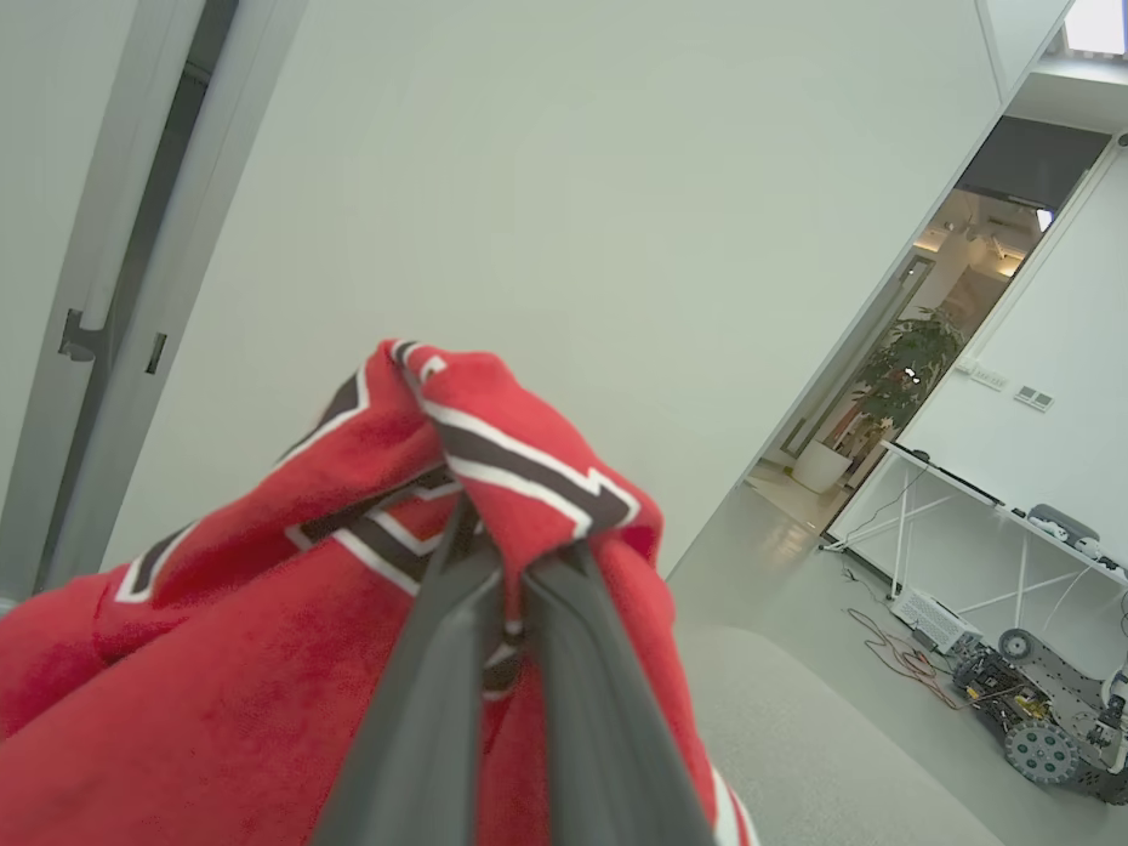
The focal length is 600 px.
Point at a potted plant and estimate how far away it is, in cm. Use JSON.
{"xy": [904, 368], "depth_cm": 383.7}
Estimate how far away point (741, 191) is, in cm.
66.7
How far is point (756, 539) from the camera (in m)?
3.069
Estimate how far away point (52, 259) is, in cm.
39.8
